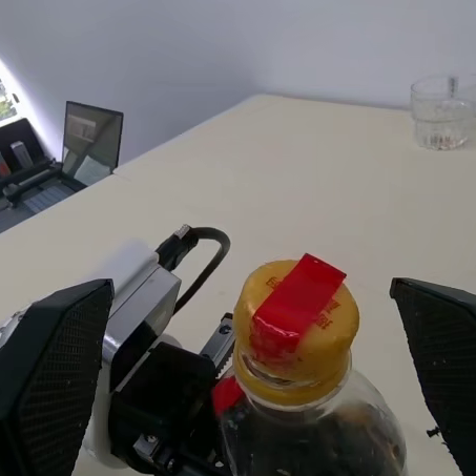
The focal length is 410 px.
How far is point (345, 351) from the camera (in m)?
0.09
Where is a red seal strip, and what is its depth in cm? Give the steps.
Position in the image: (299, 295)
Opposite edges: (273, 290), (315, 323)
Size in pixels = sqrt((315 - 273)^2 + (323 - 290)^2) = 53 px
Physical size ≈ 1.1 cm
Distance = focal length * physical size / size in pixels = 410 * 1.1 / 53 = 8.5 cm
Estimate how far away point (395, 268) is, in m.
0.39
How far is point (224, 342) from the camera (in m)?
0.21
